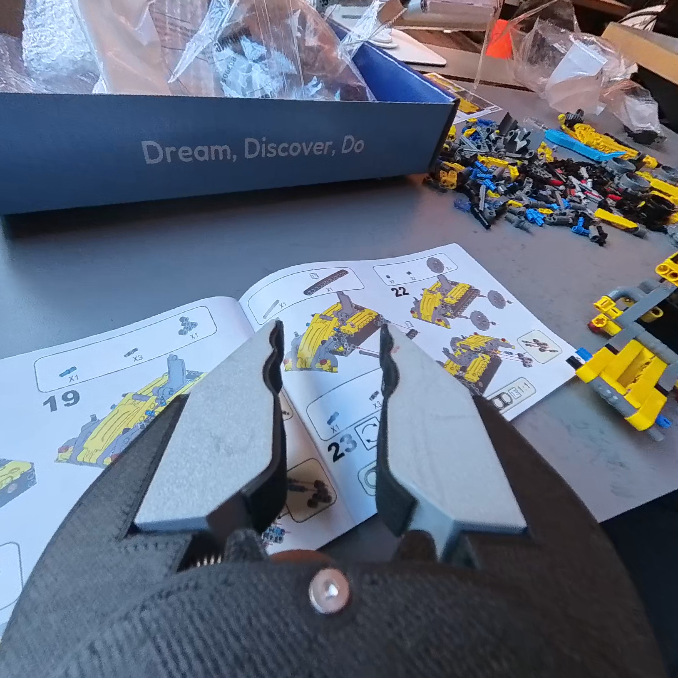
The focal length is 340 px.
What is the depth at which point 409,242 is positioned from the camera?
25.6 cm

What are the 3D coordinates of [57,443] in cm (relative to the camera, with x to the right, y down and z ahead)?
(-10.7, 4.0, 12.3)

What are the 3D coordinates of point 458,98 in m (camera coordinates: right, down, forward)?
(0.092, -0.185, 0.273)

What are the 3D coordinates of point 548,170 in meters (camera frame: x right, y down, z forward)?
(0.234, -0.187, 0.392)

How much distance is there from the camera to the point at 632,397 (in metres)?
0.180

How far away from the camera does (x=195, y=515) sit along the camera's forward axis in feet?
0.199

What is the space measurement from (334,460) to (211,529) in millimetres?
83

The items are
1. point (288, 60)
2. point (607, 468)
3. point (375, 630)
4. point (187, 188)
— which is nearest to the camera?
point (375, 630)

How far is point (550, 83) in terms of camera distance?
0.488 metres

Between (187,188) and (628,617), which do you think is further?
(187,188)

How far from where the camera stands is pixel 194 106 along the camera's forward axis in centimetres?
18.0

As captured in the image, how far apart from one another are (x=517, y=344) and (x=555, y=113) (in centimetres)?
53.8

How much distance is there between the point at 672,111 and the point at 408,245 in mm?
781

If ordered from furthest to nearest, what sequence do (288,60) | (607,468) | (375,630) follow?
(288,60)
(607,468)
(375,630)

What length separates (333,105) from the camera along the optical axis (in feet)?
0.721

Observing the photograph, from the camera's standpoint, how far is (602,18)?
5.851 ft

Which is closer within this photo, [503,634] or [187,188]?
[503,634]

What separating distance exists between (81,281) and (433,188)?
0.927 feet

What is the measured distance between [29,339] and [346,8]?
15.01 inches

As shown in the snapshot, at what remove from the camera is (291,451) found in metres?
0.136

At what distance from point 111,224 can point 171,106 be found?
0.076m

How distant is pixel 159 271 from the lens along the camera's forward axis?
0.187m

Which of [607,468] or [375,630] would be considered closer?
[375,630]
